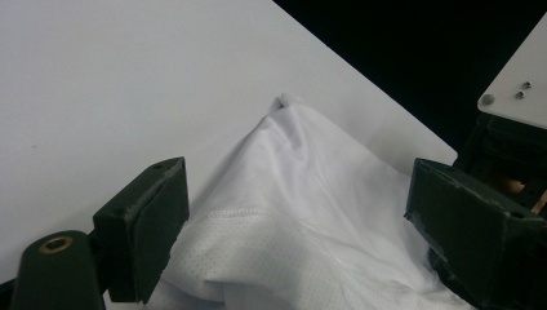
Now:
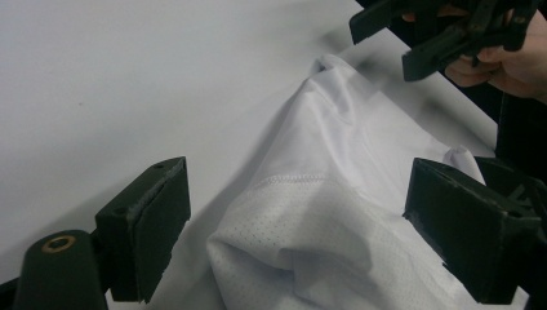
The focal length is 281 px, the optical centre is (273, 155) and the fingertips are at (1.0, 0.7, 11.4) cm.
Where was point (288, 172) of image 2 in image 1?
[225, 207]
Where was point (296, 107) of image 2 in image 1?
[248, 144]
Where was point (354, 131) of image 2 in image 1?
[305, 165]
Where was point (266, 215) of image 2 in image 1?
[195, 249]
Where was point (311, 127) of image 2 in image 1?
[258, 163]
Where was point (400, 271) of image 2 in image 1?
[327, 299]
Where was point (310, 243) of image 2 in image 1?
[232, 275]
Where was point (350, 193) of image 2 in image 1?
[286, 225]
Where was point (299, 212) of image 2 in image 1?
[228, 245]
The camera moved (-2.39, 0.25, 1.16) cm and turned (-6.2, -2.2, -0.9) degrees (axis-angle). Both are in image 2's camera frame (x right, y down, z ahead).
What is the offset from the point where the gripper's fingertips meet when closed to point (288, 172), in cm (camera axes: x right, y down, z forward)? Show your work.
Match in image 1: (225, 207)
Lens distortion: small
Corrected for the turn = (225, 207) rotated by (6.2, 2.2, 0.9) degrees = (236, 175)
Shift in x = 236 - 288 = -52 px
Pixels from centre = 236 - 273 = -37 px
Depth = (focal length × move right - pixels from centre × move ahead) / shift = (281 × (-2.39) - (-37) × 1.16) / (-52) = (-671.59 - (-42.92)) / (-52) = -628.67 / (-52) = 12.1 cm
Right of the camera = (x - centre x) × depth / focal length = (288 - 273) × 12.1 / 281 = 0.6 cm
Down from the camera = (y - centre y) × depth / focal length = (172 - 155) × 12.1 / 281 = 0.7 cm
From the fingertips = (right, down, depth) - fingertips = (0.6, 0.7, 12.1) - (1.0, 0.7, 11.4) = (-0.4, 0.0, 0.7) cm
Between the fingers? maybe
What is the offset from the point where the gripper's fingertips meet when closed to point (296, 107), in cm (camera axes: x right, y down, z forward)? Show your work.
Match in image 1: (248, 144)
Lens distortion: small
Corrected for the turn = (248, 144) rotated by (6.2, 2.2, 0.9) degrees = (259, 113)
Shift in x = 259 - 296 = -37 px
Pixels from centre = 259 - 273 = -14 px
Depth = (focal length × move right - pixels from centre × move ahead) / shift = (281 × (-2.39) - (-14) × 1.16) / (-37) = (-671.59 - (-16.24)) / (-37) = -655.35 / (-37) = 17.7 cm
Right of the camera = (x - centre x) × depth / focal length = (296 - 273) × 17.7 / 281 = 1.4 cm
Down from the camera = (y - centre y) × depth / focal length = (107 - 155) × 17.7 / 281 = -3.0 cm
From the fingertips = (right, down, depth) - fingertips = (1.4, -3.0, 17.7) - (1.0, 0.7, 11.4) = (0.4, -3.7, 6.3) cm
Between the fingers? no
